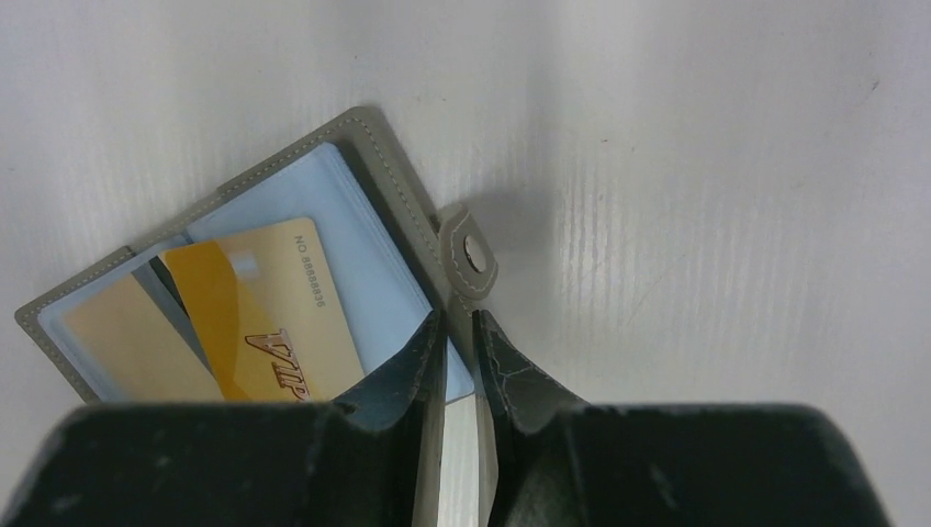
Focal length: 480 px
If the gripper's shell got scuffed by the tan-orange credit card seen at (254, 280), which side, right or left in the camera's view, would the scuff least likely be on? Right.
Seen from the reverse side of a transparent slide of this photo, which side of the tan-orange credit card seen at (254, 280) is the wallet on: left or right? Left.
